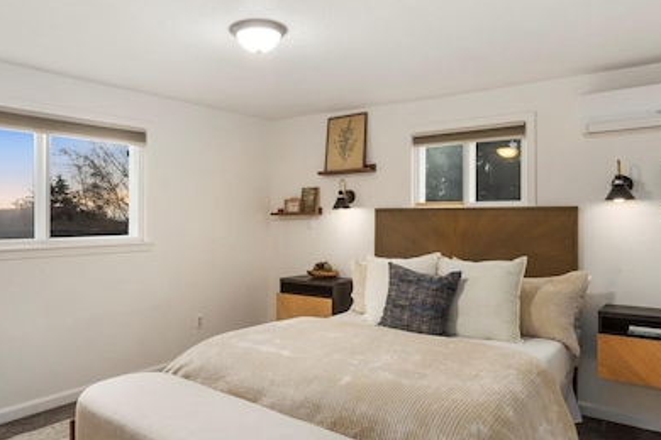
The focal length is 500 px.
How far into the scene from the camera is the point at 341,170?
4.73 metres

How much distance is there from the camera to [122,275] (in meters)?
3.94

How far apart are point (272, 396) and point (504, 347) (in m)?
1.37

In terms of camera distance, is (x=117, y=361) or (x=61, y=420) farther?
(x=117, y=361)

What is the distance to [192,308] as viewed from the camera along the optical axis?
4517 mm

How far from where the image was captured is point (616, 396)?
3.58 metres

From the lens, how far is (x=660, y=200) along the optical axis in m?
3.45

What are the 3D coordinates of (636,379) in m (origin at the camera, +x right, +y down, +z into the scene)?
(1.82, 0.96, 3.16)

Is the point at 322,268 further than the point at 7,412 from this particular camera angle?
Yes

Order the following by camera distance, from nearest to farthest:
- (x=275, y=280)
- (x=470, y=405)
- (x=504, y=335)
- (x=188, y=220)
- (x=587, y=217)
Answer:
(x=470, y=405)
(x=504, y=335)
(x=587, y=217)
(x=188, y=220)
(x=275, y=280)

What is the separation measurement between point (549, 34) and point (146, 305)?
3507 millimetres

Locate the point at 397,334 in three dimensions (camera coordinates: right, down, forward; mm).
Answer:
(392, 691, 3066)

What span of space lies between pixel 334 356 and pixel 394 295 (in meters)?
0.91

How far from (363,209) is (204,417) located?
2.91m

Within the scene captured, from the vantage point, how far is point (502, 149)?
4095 mm

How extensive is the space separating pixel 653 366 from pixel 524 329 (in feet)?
2.33

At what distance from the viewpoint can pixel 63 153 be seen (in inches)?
147

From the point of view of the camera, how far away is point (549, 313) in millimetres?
3245

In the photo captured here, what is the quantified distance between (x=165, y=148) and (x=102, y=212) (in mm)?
766

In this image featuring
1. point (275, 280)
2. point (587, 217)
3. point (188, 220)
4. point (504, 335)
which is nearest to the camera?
point (504, 335)

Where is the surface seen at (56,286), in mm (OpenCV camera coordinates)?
(-2008, 489, 3515)

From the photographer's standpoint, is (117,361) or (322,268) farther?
(322,268)

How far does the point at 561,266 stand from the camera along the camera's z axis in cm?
370
